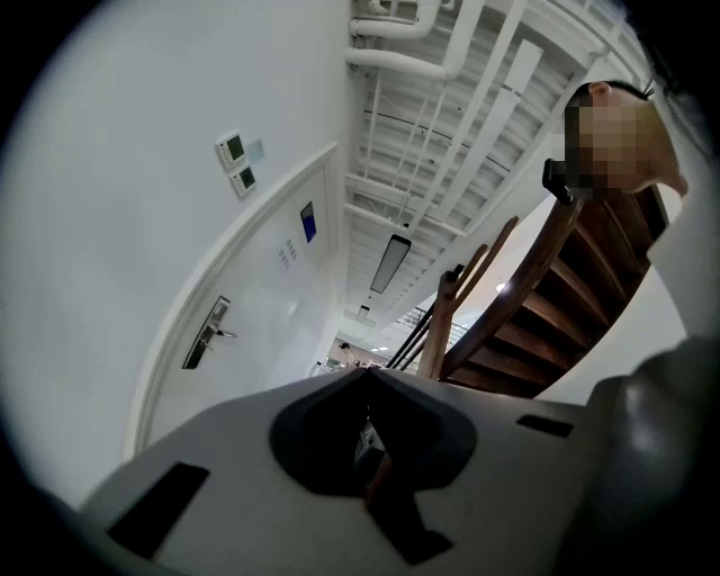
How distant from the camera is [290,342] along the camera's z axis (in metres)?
1.536

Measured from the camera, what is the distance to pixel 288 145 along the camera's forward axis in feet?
1.760

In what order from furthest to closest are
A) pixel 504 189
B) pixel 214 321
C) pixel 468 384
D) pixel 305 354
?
pixel 305 354
pixel 468 384
pixel 504 189
pixel 214 321

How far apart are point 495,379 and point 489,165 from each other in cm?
177.3

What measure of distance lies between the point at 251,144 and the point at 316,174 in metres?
0.496

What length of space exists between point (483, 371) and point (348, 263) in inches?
90.02

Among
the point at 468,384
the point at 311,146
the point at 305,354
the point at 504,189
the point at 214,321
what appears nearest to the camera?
the point at 214,321

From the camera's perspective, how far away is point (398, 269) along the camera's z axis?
2.377 m

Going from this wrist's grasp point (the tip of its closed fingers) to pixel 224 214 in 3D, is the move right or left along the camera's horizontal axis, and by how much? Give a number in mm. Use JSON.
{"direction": "left", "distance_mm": 448}

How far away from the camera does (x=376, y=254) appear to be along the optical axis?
2.290m

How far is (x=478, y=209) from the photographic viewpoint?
1.190 m

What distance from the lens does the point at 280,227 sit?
768 mm

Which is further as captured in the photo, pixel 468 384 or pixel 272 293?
pixel 468 384

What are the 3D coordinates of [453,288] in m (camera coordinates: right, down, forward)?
(0.878, 0.024, 1.484)

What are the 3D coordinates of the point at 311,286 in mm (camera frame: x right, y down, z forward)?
(-458, 2, 1518)

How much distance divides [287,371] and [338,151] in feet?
7.009

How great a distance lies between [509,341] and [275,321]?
161.6 centimetres

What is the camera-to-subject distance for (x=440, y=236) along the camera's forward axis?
1.619m

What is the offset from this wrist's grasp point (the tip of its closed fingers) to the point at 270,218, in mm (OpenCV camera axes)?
(-409, -353, 562)

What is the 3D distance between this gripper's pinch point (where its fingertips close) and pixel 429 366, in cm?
142.1

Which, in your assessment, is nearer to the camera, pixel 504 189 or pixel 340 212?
pixel 504 189

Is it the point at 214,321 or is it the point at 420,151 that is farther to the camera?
the point at 420,151

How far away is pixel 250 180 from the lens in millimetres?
466

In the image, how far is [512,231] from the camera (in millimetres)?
908

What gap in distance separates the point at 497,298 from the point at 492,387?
90.3cm

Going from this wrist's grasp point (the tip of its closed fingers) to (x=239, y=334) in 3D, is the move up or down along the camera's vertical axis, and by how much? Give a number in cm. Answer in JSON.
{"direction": "down", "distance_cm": 19.6}

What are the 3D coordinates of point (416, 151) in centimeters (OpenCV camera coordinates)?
(41.3, -100.1, 102.7)
